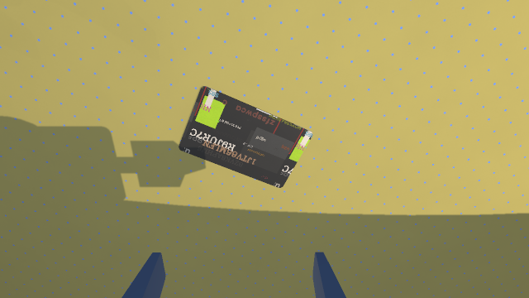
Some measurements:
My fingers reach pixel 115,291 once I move 13.1 cm to the left, 15.7 cm down and 11.1 cm forward.
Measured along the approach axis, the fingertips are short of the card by 11.0 cm.
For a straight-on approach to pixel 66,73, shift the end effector 11.9 cm to the left and 5.6 cm up.
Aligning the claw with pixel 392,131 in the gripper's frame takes 10.5 cm to the right and 1.3 cm up.
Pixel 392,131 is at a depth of 24.1 cm.
